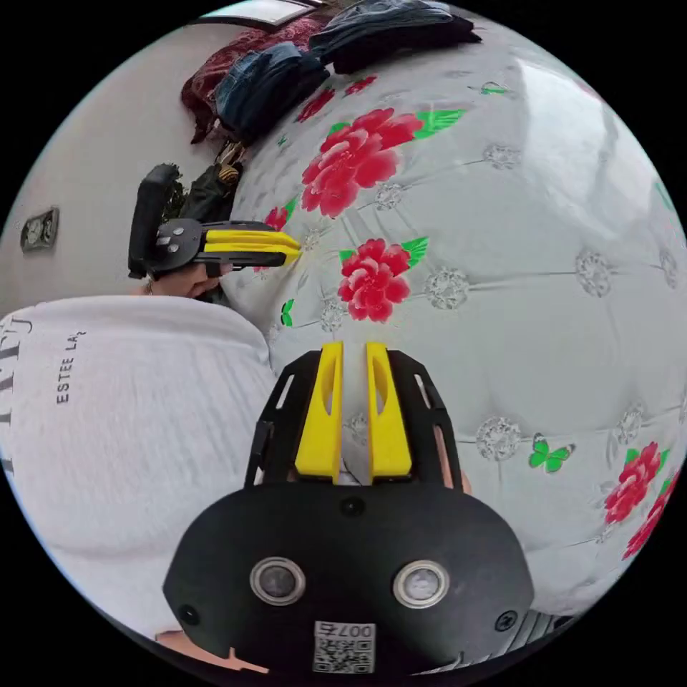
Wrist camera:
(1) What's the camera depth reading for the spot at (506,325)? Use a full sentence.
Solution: From where the picture was taken, the spot at (506,325) is about 11.1 cm away.
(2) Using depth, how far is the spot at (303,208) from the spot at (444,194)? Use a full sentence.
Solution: The distance from the spot at (303,208) to the spot at (444,194) is 21.6 cm.
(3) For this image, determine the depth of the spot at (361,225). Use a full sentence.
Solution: Looking through the camera, the spot at (361,225) is about 18.4 cm away.
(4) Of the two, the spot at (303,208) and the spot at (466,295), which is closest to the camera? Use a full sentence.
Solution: Comparing the spot at (303,208) with the spot at (466,295), the nearer to the camera is the spot at (466,295).
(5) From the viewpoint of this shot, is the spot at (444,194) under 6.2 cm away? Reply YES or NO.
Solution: NO
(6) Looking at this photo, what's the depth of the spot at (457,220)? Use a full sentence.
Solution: The depth of the spot at (457,220) is 12.4 cm.
